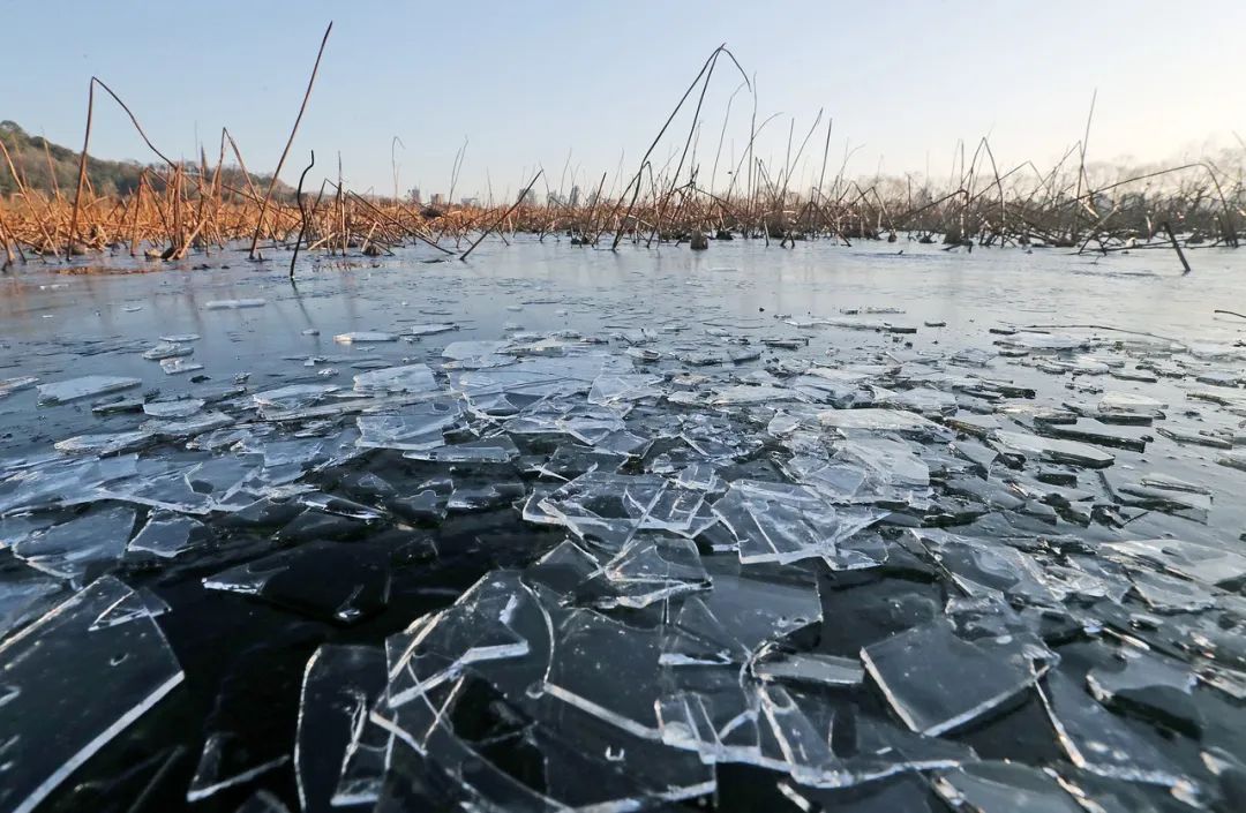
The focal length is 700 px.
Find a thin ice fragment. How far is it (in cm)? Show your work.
Location: (948, 675)
Endpoints: (871, 677), (1043, 670)
Size in the image = √((1043 - 871)² + (677 - 670)²) = 172 px
Actual size ≈ 11.7 cm
Depth = focal length × actual size / size in the image = 700 × 11.7 / 172 = 47.6 cm
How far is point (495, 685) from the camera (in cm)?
46.7
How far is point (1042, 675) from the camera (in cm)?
47.7
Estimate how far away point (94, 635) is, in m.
0.48
